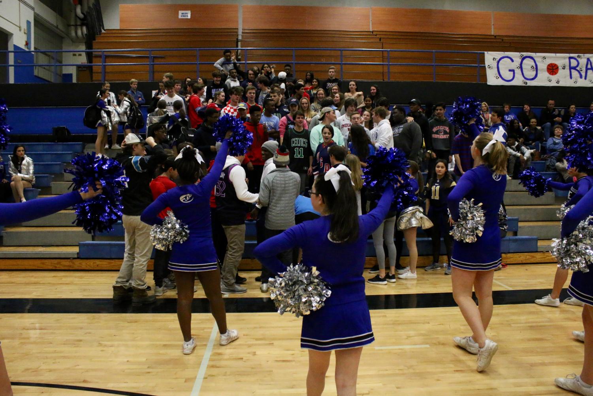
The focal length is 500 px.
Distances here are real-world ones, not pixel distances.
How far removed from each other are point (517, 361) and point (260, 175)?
12.7 ft

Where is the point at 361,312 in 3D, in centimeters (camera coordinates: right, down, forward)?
(29, 51, 227)

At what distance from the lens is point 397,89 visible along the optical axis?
36.0 feet

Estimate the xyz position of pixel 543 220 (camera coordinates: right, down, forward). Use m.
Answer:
(3.91, 0.36, 7.99)

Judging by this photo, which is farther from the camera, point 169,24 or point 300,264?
point 169,24

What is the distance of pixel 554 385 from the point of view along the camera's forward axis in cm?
331

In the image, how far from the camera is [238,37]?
15.1m

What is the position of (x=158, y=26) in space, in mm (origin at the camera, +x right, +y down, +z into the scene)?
(-4141, -5137, 15164)

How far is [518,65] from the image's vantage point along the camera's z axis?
11297mm

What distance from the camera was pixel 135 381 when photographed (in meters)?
3.35

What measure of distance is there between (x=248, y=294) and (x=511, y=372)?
8.98 ft

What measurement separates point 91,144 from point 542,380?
9117 mm

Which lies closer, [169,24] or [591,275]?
[591,275]

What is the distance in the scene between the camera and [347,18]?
1560 cm

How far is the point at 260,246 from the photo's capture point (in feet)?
7.22

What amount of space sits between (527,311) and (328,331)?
11.0 feet

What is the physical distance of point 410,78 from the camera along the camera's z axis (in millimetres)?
13641

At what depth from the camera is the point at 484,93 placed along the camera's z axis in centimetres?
1117

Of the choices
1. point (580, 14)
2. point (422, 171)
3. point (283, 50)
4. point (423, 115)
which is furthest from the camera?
point (580, 14)

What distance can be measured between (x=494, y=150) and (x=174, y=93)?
257 inches

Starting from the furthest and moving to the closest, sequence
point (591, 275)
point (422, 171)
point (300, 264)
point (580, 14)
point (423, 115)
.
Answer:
point (580, 14) > point (422, 171) > point (423, 115) > point (591, 275) > point (300, 264)

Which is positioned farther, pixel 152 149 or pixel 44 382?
pixel 152 149

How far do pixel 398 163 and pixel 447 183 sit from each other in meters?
4.06
